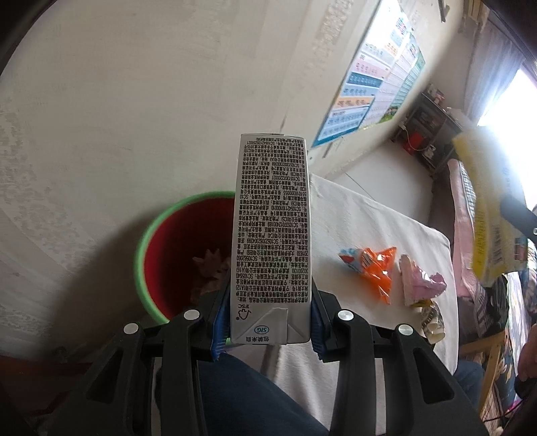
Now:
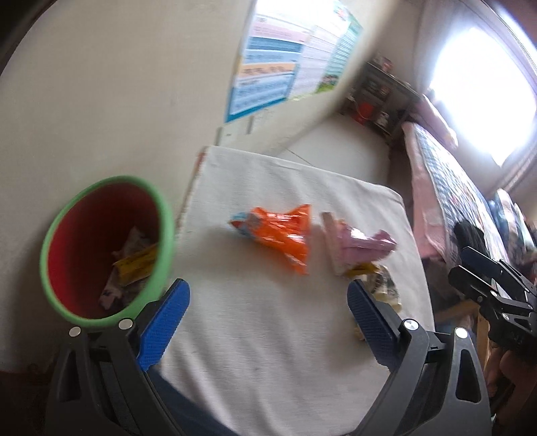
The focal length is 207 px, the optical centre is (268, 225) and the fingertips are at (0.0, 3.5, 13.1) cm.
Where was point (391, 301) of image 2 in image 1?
[438, 329]
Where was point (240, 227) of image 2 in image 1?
[352, 262]
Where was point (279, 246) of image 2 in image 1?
[376, 280]
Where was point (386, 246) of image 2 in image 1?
[442, 287]
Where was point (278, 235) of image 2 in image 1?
[378, 272]
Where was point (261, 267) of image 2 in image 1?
[358, 295]
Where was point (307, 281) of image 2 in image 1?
[386, 309]
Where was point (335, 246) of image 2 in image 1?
[409, 283]
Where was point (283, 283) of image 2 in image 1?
[371, 309]
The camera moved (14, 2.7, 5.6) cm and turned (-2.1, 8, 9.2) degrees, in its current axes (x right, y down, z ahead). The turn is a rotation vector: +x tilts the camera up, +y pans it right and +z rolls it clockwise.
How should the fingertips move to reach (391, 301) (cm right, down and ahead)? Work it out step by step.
In image 1: (438, 329)
Lens distortion: too large to triangulate
Estimated depth ≈ 25.9 cm
Right of the camera ≈ 18.6 cm
Down from the camera ≈ 11.5 cm
Offset = (right, down, depth) - fingertips = (18.6, 11.5, 25.9) - (0.0, 3.5, 13.1) = (18.6, 8.0, 12.8) cm
Would the fingertips close on that exact spot? no
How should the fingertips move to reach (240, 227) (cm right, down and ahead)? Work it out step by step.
In image 1: (352, 262)
Lens distortion: too large to triangulate
Estimated depth ≈ 28.8 cm
Right of the camera = (x - centre x) * depth / focal length = (240 - 268) * 28.8 / 207 = -3.9 cm
Down from the camera = (y - centre y) * depth / focal length = (227 - 225) * 28.8 / 207 = 0.3 cm
Offset = (right, down, depth) - fingertips = (-3.9, 0.3, 28.8) - (0.0, 3.5, 13.1) = (-3.9, -3.2, 15.7) cm
Would the fingertips close on that exact spot? no
